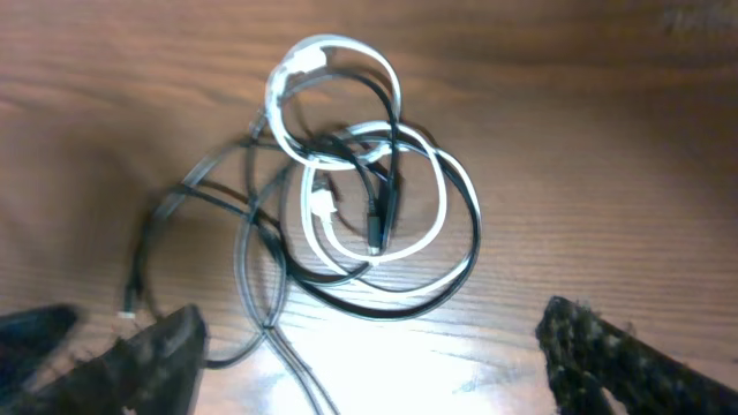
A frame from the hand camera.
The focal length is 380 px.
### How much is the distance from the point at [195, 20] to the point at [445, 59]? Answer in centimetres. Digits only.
18.9

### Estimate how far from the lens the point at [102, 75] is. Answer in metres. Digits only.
0.295

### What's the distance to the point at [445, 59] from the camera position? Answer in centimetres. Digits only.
25.0

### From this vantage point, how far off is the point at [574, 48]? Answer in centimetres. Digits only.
23.6

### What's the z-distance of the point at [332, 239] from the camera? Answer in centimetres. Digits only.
26.6

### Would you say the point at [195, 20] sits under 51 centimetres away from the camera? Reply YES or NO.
YES.

